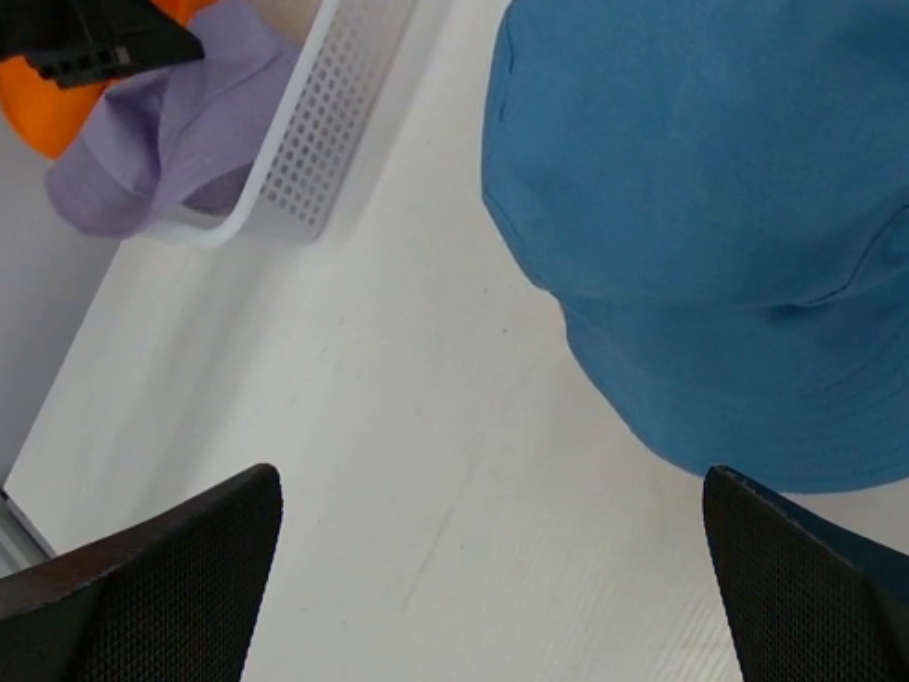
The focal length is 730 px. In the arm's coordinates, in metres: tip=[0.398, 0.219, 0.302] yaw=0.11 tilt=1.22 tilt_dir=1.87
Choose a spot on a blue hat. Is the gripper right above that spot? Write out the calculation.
Blue hat: at (784, 167)
Spot straight below the gripper: (734, 543)
Error right in the picture: about 0.061 m
Error up in the picture: about 0.080 m
Picture right, in the arm's axes = (cos(yaw), sin(yaw)) = (cos(0.11), sin(0.11)) = (0.994, 0.110)
Picture up, in the arm's axes = (-sin(yaw), cos(yaw)) = (-0.110, 0.994)
Move = error right * picture right + error up * picture up = 0.061 * (0.994, 0.110) + 0.080 * (-0.110, 0.994) = (0.052, 0.086) m
Target = tip + move = (0.398, 0.219) + (0.052, 0.086) = (0.450, 0.305) m
Length of the move = sqrt(0.052^2 + 0.086^2) = 0.100 m
Lined up (within 0.02 m)? 0.100 >= 0.02, so no
